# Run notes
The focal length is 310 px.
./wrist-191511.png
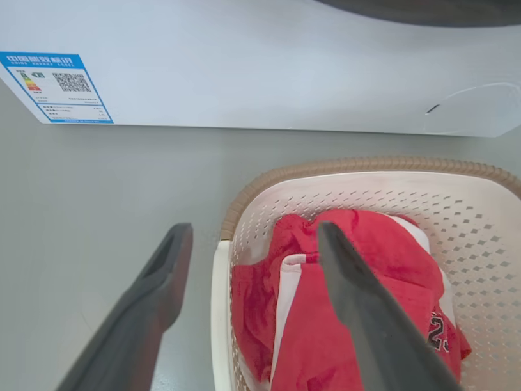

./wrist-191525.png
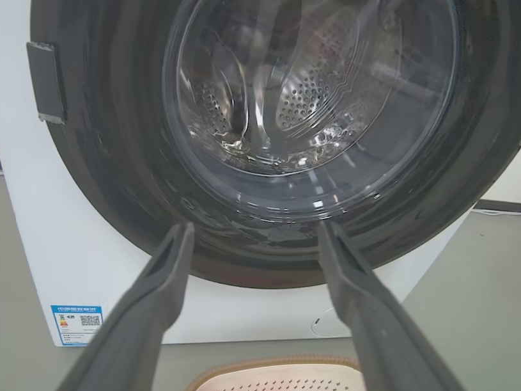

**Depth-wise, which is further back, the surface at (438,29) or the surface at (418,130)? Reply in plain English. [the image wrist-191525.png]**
The surface at (418,130).

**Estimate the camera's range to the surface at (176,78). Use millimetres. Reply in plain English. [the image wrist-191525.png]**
The surface at (176,78) sits about 285 millimetres away.

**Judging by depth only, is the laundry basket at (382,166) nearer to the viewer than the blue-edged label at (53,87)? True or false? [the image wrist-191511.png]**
True.

